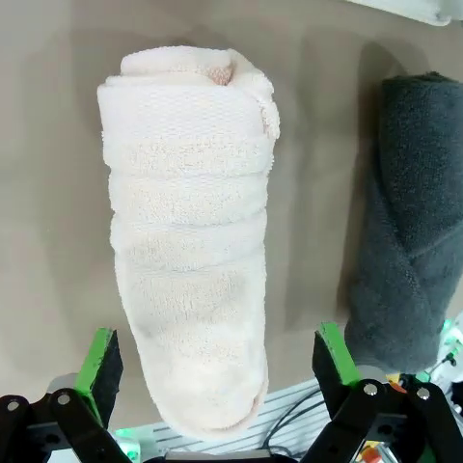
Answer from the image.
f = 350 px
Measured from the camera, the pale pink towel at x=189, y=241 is 141 millimeters away.
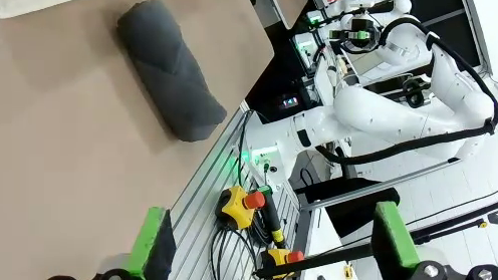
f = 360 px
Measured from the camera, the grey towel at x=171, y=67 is 478 millimeters away.
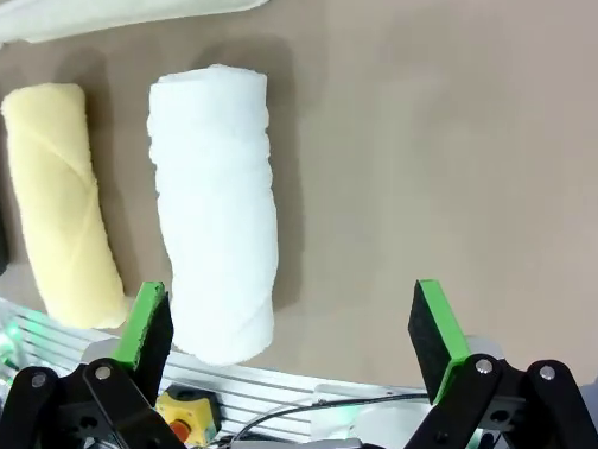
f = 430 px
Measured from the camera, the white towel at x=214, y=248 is 273 millimeters away.
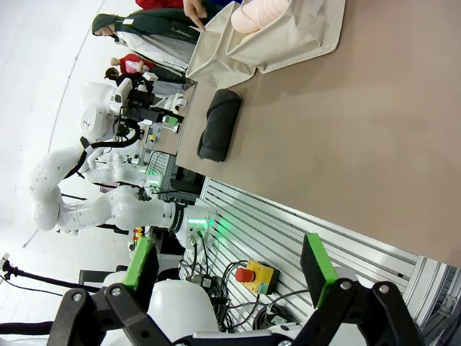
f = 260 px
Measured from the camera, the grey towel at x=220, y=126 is 717 millimeters away.
